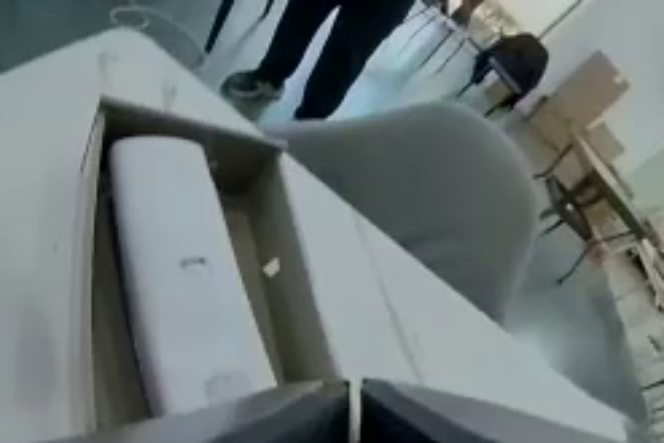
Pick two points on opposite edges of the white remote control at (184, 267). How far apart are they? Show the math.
True span ≈ 4.1 cm
Endpoints: (125, 284), (231, 254)
Span in the image = √((231 − 125)² + (284 − 254)²) = 110 px
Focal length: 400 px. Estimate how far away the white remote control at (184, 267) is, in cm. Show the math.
Depth = focal length × true span ÷ span in the image = 400 × 4.1 ÷ 110 = 14.9 cm
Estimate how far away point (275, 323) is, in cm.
20.0
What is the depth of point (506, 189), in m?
0.541
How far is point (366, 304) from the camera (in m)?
0.262
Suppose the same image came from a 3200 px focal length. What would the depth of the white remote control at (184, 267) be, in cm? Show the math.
Depth = focal length × true span ÷ span in the image = 3200 × 4.1 ÷ 110 = 119.3 cm
